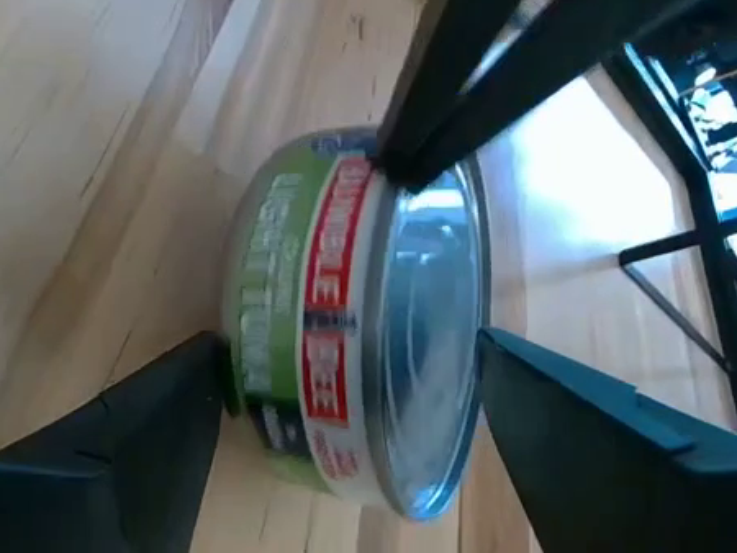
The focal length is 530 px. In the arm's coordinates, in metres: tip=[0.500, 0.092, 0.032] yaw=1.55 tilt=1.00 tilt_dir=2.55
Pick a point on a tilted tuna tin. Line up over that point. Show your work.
Tilted tuna tin: at (356, 324)
Where the gripper would land: (360, 348)
Gap right in the image ~ -0.020 m
Gap up in the image ~ -0.003 m
Image right, in the arm's axes = (cos(yaw), sin(yaw)) = (cos(1.55), sin(1.55)) = (0.021, 1.000)
Image up, in the arm's axes = (-sin(yaw), cos(yaw)) = (-1.000, 0.021)
Move = gap right * image right + gap up * image up = -0.020 * (0.021, 1.000) + (-0.003) * (-1.000, 0.021) = (0.003, -0.020) m
Target = tip + move = (0.500, 0.092) + (0.003, -0.020) = (0.503, 0.072) m
Distance to move = sqrt(0.003**2 + (-0.020)**2) = 0.02022 m
Lined up already (within 0.02 m)? 0.02022 >= 0.02, so no
